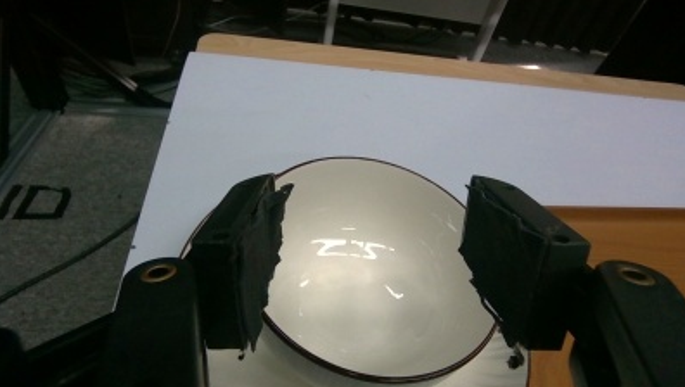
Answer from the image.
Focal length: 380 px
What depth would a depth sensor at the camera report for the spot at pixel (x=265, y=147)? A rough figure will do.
around 12 inches
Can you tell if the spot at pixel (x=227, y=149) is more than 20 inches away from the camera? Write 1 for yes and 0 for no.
0
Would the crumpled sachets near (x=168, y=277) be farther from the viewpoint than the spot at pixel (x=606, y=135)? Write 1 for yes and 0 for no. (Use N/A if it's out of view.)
N/A
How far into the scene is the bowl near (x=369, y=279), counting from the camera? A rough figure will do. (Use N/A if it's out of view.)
around 9 inches
